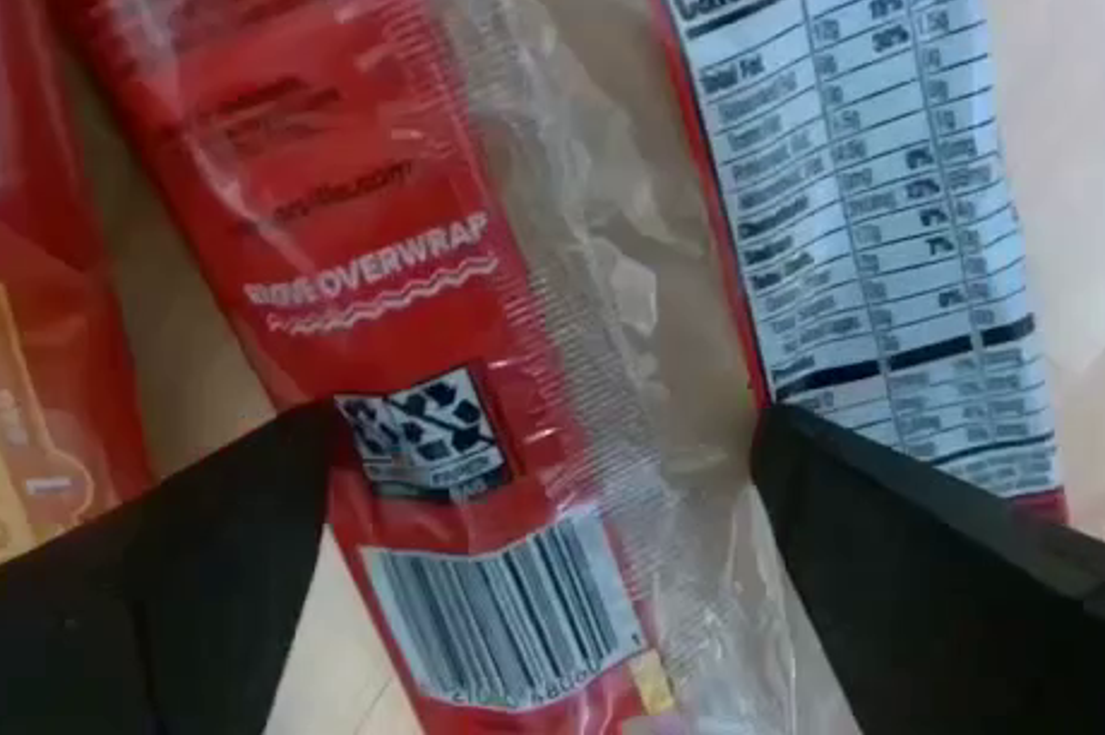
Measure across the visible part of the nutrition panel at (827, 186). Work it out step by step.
Physical size: about 3.3 cm
Edge pixels: (725, 204), (1003, 157)
Size in the image = sqrt((1003 - 725)^2 + (204 - 157)^2) = 282 px
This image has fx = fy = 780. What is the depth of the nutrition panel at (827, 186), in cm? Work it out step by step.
Depth = focal length * physical size / size in the image = 780 * 3.3 / 282 = 9.1 cm
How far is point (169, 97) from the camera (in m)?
0.09
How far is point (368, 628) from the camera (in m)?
0.12
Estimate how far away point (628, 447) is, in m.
0.10
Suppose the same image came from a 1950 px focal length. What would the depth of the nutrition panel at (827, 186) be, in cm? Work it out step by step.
Depth = focal length * physical size / size in the image = 1950 * 3.3 / 282 = 22.8 cm
